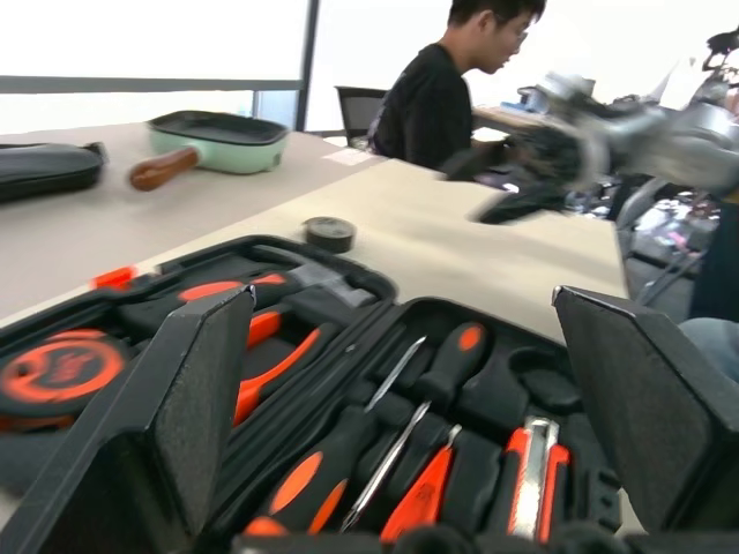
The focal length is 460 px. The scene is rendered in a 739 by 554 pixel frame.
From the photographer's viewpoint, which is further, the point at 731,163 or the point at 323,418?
the point at 731,163

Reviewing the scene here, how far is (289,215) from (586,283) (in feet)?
1.076

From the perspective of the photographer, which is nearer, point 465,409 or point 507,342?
point 465,409

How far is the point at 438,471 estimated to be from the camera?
0.201 metres

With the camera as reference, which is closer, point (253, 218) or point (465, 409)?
point (465, 409)

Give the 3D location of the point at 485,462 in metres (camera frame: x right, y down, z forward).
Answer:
(0.056, 0.085, 0.210)

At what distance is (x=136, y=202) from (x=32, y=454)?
1.131 feet

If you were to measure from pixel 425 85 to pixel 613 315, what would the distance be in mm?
1048

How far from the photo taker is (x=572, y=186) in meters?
0.367

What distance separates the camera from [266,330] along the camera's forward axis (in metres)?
0.271

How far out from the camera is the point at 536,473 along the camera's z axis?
0.210 metres

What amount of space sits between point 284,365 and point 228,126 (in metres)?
0.568

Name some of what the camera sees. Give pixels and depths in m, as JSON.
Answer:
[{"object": "person", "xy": [445, 87], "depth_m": 1.024}]

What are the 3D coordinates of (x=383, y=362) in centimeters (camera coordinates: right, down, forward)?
(1.1, 5.0, 27.0)

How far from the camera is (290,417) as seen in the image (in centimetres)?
20.8

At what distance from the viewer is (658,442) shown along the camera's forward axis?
68 mm

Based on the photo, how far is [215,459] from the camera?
0.077 meters

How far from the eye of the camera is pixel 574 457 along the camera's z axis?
0.219 meters
